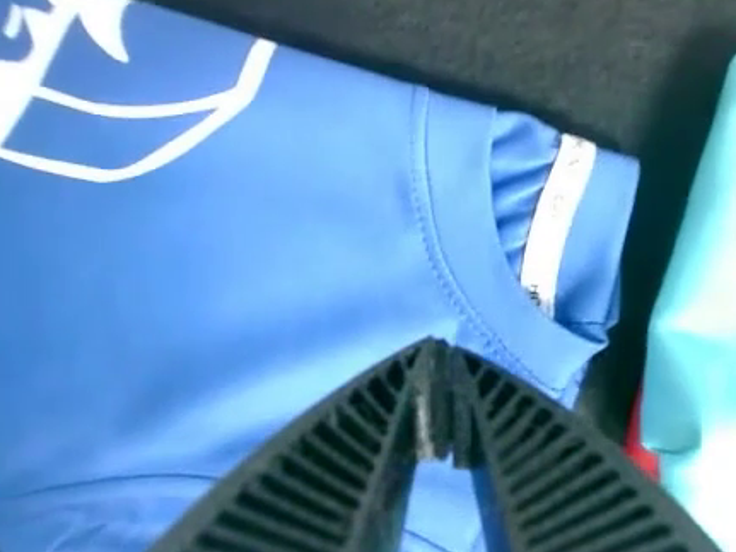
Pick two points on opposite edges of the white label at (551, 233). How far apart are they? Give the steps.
Actual size ≈ 5.1 cm
Edge pixels: (534, 300), (577, 137)
Size in pixels = √((577 - 534)² + (300 - 137)²) = 169 px
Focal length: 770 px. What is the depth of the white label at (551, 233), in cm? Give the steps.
Distance = focal length · actual size / size in pixels = 770 · 5.1 / 169 = 23.2 cm
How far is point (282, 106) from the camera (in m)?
0.231
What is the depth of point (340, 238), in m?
0.242
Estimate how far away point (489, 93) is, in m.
0.244
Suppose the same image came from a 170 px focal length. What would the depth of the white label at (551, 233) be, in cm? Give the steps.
Distance = focal length · actual size / size in pixels = 170 · 5.1 / 169 = 5.1 cm
